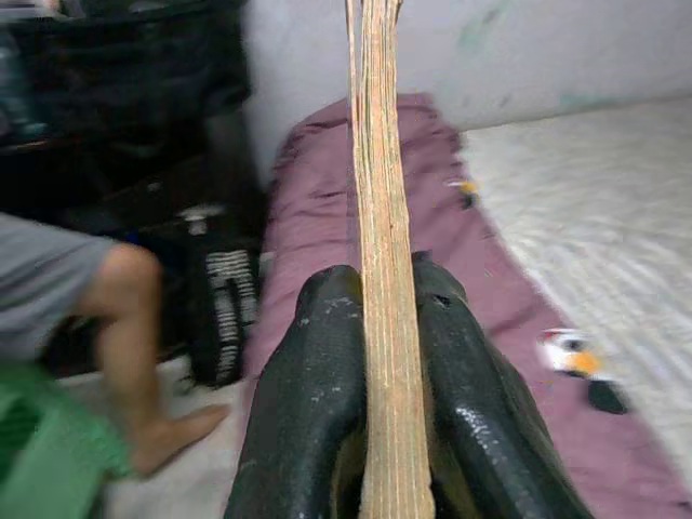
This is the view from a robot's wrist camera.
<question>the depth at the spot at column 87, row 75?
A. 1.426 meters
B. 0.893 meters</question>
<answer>B. 0.893 meters</answer>
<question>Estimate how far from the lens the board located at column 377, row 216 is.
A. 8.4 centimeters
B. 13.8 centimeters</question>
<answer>A. 8.4 centimeters</answer>
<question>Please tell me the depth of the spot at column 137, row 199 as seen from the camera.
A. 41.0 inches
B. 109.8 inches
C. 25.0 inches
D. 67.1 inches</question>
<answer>A. 41.0 inches</answer>
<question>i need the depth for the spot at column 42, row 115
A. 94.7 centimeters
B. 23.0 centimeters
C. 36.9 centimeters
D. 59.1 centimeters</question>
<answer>A. 94.7 centimeters</answer>
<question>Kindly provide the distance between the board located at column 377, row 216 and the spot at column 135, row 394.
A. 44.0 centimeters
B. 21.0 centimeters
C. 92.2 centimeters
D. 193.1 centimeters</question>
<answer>C. 92.2 centimeters</answer>
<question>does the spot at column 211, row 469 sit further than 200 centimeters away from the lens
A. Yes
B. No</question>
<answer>B. No</answer>
